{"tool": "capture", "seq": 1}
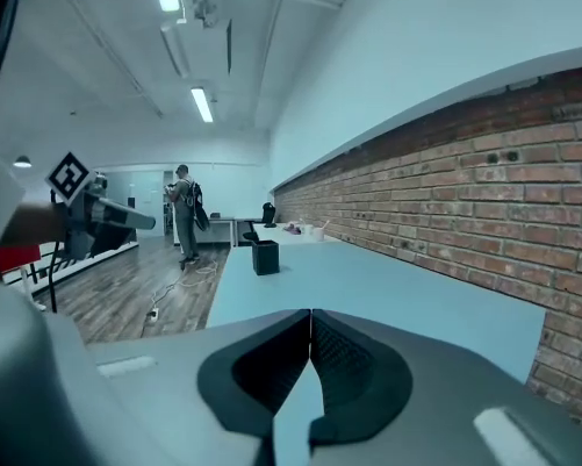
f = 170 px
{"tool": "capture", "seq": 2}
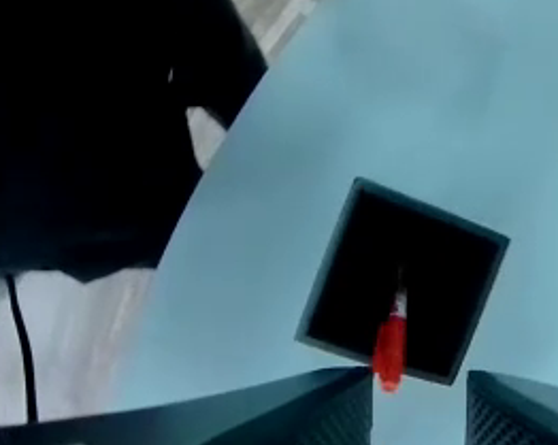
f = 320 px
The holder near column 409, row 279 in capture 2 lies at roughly one hundred fifty-five millimetres from the camera.
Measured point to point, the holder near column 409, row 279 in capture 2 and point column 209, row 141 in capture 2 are one thousand ninety-three millimetres apart.
